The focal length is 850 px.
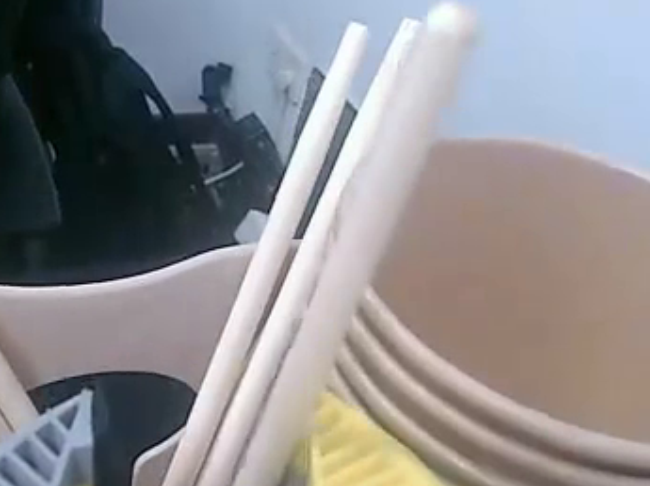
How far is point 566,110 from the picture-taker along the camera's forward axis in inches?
38.35

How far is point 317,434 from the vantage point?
12.0 cm

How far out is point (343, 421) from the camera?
12.1 cm

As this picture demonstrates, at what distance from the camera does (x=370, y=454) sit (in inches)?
4.44

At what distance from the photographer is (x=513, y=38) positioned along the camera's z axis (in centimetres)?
102.7

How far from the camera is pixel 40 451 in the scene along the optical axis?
11.0 cm

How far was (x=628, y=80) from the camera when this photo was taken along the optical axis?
892 mm

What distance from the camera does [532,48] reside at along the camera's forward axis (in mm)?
1005
